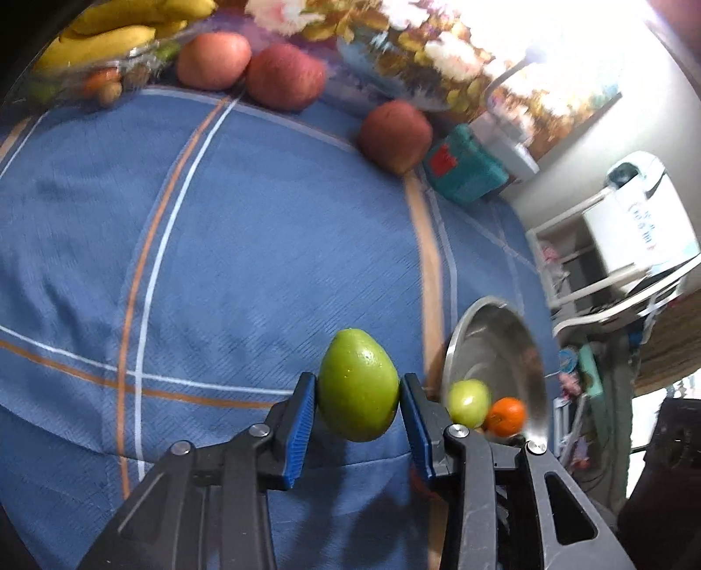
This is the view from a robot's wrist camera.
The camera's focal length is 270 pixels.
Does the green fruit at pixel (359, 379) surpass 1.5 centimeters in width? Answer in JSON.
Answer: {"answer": true}
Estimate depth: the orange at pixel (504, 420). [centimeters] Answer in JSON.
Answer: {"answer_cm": 20.6}
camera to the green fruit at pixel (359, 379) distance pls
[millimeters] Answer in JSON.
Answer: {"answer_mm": 100}
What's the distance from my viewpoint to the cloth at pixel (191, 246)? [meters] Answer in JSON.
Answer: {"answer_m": 0.130}
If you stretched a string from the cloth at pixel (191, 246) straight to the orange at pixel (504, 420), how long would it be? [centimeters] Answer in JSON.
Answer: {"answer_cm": 28.2}
